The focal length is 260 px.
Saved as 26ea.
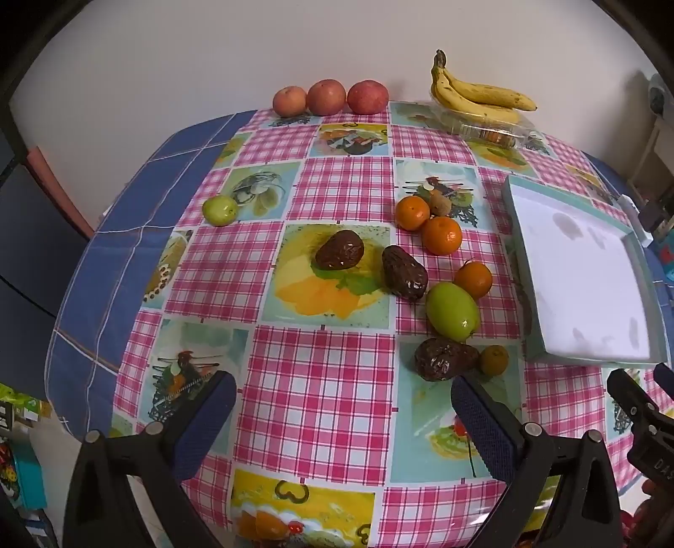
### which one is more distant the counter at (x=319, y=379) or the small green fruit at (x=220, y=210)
small green fruit

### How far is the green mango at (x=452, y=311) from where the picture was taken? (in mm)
182

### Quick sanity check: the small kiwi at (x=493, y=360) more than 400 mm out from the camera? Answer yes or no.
no

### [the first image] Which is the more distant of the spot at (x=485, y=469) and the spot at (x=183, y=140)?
spot at (x=183, y=140)

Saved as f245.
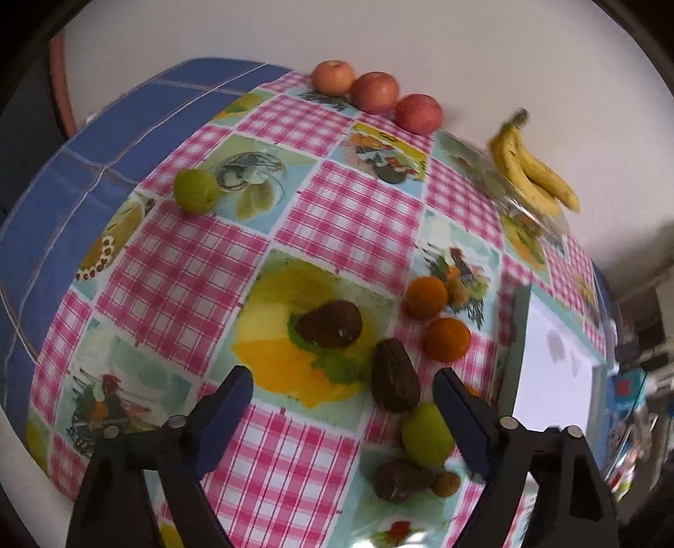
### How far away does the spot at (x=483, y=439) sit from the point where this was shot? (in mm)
67

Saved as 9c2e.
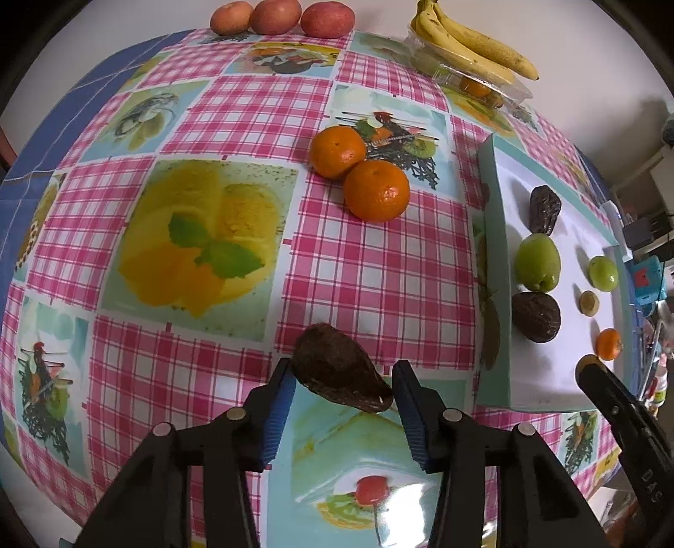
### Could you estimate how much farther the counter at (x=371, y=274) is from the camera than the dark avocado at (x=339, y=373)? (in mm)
49

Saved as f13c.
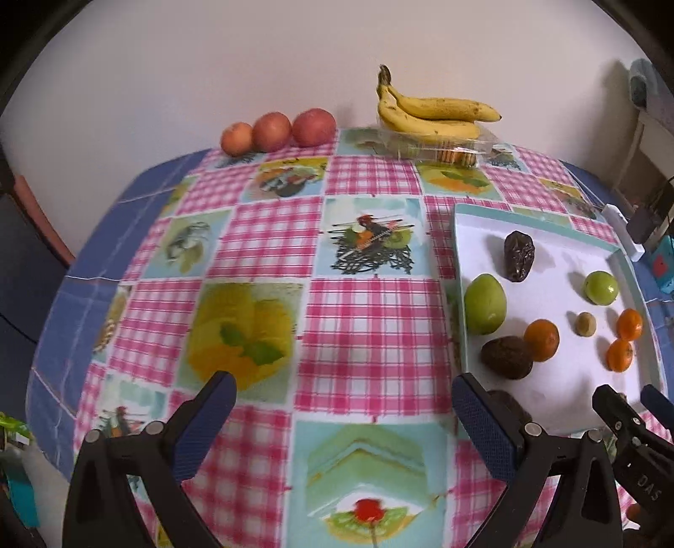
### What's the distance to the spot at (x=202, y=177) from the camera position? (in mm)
385

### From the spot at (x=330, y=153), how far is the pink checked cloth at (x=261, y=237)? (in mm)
209

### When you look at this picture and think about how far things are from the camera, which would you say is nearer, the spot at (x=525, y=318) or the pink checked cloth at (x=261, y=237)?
spot at (x=525, y=318)

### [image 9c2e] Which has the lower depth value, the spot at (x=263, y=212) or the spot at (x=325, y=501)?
spot at (x=325, y=501)

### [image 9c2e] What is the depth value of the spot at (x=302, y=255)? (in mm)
143

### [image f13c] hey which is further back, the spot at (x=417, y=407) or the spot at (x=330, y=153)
spot at (x=330, y=153)

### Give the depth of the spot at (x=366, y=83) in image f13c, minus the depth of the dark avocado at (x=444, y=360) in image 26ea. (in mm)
194

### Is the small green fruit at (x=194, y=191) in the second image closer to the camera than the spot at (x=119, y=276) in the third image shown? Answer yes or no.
no

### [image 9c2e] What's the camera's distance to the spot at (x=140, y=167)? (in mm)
135

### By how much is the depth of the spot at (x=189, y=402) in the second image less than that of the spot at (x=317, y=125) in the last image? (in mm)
218

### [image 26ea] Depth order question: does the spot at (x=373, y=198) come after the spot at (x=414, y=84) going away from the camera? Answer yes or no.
no

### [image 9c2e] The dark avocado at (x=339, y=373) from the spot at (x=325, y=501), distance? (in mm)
81

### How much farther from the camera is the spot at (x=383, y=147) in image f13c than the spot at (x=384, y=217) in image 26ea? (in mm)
114

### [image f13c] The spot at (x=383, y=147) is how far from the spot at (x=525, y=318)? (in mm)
345

